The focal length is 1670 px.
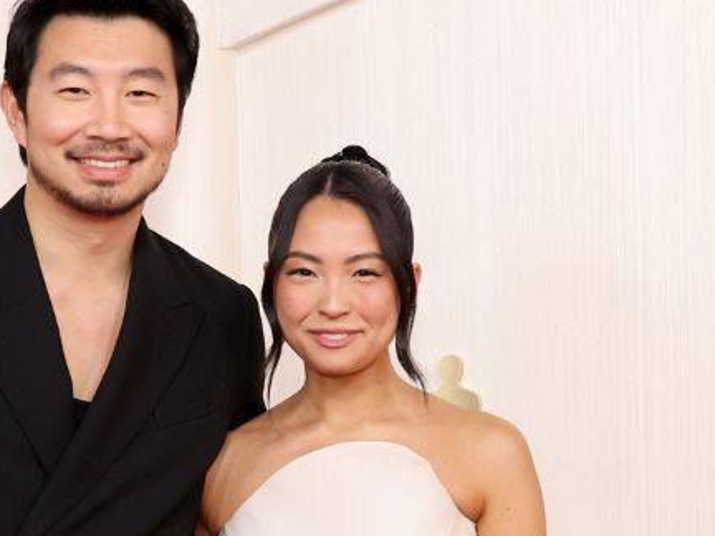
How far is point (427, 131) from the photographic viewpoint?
3142 mm

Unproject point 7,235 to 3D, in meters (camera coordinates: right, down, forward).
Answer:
(-0.45, -0.04, 2.10)

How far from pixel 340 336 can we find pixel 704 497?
1.15 metres

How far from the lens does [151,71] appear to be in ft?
6.92

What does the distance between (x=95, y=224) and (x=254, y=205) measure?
1188mm

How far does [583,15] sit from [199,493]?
1338 mm

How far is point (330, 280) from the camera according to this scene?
2119 millimetres

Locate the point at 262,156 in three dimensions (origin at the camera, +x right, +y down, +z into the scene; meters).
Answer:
(-0.19, -0.22, 3.29)

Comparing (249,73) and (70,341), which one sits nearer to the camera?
(70,341)

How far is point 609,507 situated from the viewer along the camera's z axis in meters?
3.05

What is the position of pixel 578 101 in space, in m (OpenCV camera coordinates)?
(0.40, -0.30, 3.07)

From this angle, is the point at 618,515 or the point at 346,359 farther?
the point at 618,515

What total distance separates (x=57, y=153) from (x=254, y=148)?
125 centimetres

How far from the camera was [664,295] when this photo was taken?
120 inches

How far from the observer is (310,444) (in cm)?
221

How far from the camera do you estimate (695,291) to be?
119 inches

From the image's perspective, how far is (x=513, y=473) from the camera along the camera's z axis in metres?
2.15

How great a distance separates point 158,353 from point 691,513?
1281 millimetres

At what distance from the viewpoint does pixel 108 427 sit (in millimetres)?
2021

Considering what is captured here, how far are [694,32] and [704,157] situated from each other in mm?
223

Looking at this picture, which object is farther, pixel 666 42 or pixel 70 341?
pixel 666 42
